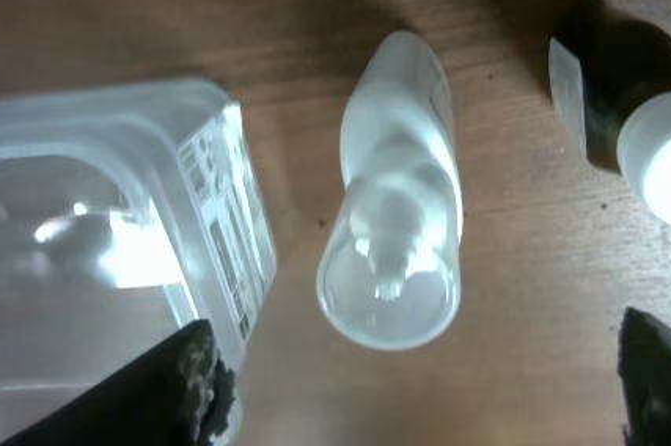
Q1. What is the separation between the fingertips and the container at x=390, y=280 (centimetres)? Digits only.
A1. 3.2

